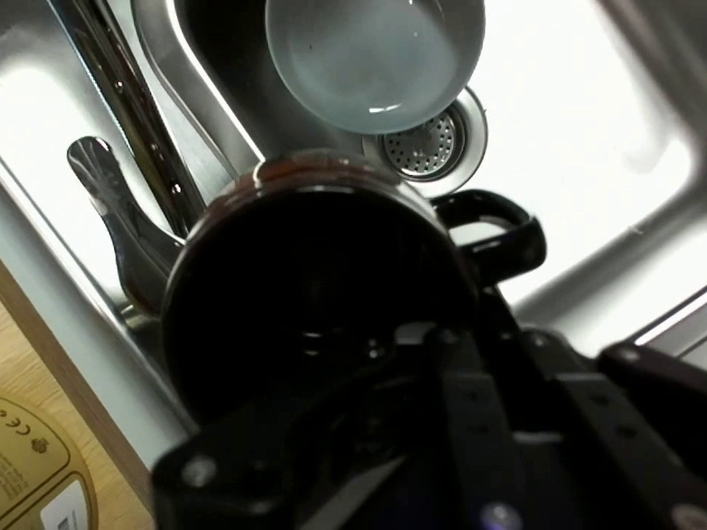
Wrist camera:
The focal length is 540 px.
> What's the camera's distance to the pale bowl at column 375, row 59, in centimetres?
About 48.7 cm from the camera.
> What's the straight distance from the sink at column 585, row 132 over to the pale bowl at column 375, row 59, in centimetres?
Just about 20.4 cm.
> How far is the point at column 436, row 182 located from the point at column 378, row 109, in centimetres?
That's roughly 8.6 cm.
